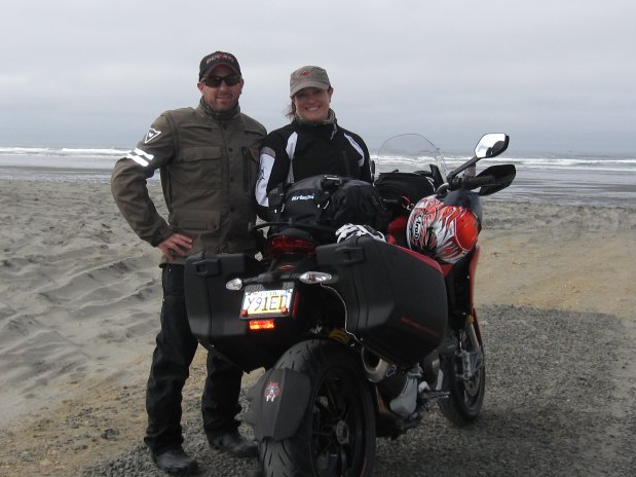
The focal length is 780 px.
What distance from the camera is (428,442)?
395cm

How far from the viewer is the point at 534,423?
4251 millimetres

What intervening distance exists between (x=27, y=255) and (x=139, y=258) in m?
1.18

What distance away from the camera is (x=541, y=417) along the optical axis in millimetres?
4333

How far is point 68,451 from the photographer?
3764 mm

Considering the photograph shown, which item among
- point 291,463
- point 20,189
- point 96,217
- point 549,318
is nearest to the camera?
point 291,463

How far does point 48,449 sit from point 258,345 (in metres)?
1.49

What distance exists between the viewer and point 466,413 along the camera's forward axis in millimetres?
4148

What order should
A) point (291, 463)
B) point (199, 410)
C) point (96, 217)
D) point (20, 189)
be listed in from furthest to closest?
1. point (20, 189)
2. point (96, 217)
3. point (199, 410)
4. point (291, 463)

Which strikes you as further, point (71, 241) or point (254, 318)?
point (71, 241)

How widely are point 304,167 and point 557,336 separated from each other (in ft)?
10.4

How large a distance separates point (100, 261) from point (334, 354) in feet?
18.7

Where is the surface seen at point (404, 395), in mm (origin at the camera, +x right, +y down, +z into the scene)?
(366, 670, 3374)

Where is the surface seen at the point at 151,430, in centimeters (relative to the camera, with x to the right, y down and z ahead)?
(-78, 90, 363)

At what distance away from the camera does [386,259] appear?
9.58ft

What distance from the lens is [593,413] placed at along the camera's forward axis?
172 inches

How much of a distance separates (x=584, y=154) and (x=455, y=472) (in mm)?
57540

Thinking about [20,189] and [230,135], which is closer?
[230,135]

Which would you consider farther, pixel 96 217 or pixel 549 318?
pixel 96 217

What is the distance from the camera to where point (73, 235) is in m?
9.53

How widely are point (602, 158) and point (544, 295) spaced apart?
4657cm

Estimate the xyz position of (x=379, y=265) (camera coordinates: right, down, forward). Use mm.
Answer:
(225, 100, 2898)

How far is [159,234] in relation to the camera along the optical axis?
366 centimetres
